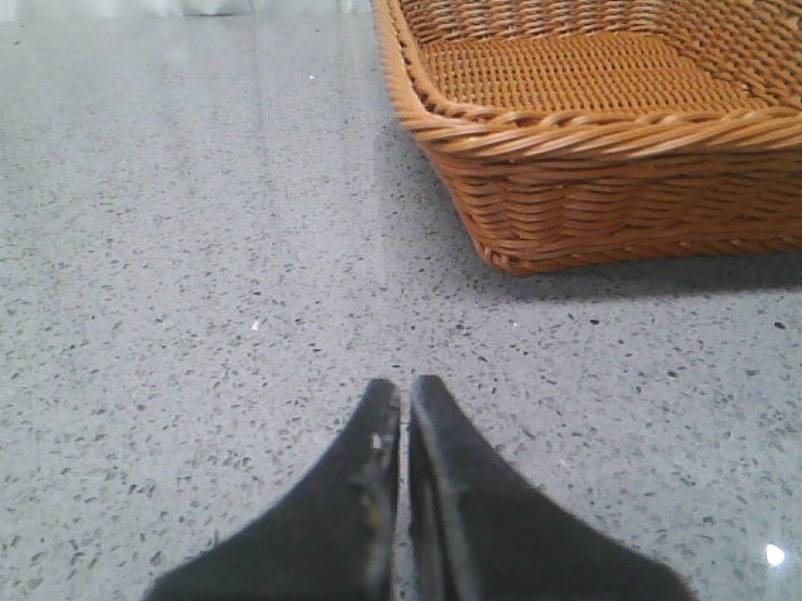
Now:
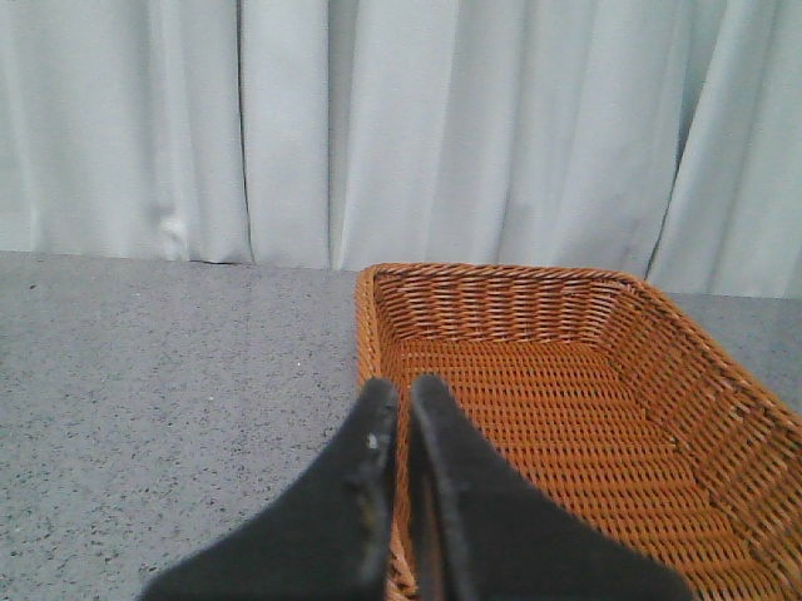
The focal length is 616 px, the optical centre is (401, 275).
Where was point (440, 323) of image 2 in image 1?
[467, 24]
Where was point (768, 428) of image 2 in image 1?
out of view
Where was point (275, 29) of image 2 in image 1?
out of view
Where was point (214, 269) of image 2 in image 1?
[212, 23]
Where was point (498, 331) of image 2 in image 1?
[534, 27]
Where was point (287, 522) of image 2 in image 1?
on the gripper
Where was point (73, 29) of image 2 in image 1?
out of view
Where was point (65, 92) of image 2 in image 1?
out of view
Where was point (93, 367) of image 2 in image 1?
[88, 92]
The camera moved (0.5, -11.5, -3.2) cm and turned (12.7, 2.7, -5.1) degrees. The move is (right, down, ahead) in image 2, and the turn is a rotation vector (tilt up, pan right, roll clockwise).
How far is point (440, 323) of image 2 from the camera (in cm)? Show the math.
Same point in image 1: (467, 24)
Lens distortion: small
Corrected for the turn = (467, 24) rotated by (-12.7, -2.7, 5.1) degrees = (449, 178)
Disparity in y = 178 − 323 = -145 px
Pixels from centre = 178 − 275 = -97 px
Depth = (focal length × move down − pixels from centre × move ahead) / disparity = (616 × (-11.5) − (-97) × (-3.2)) / (-145) = (-7084 − 310.4) / (-145) = -7394.4 / (-145) = 51.0 cm
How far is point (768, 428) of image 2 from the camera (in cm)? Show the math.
Same point in image 1: out of view, so can't triangulate
Depth ≈ 34.6 cm
